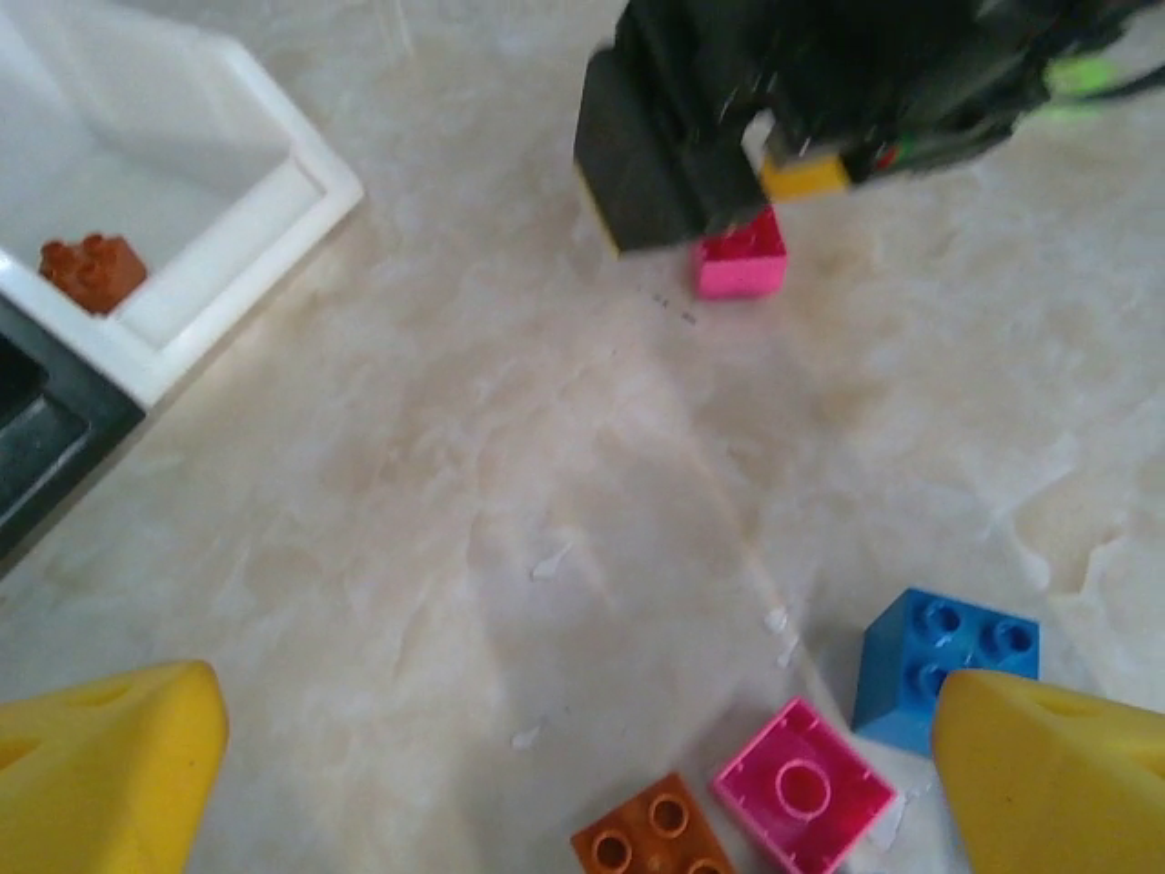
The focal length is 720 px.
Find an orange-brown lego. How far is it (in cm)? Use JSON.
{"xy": [652, 836], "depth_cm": 17.4}
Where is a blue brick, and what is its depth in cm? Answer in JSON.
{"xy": [929, 636], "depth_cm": 17.3}
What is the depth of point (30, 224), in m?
0.325
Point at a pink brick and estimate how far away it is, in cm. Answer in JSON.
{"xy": [798, 787], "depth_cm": 17.6}
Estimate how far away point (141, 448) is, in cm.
26.4
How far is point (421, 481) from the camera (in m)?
0.250
